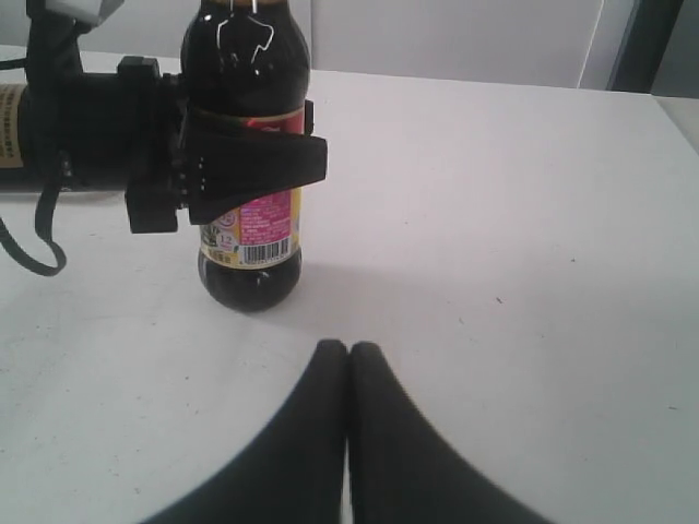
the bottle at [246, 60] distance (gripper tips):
174 mm
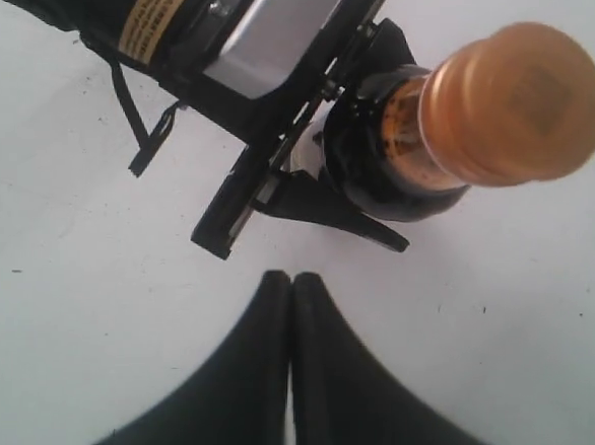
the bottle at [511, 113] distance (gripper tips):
73 mm
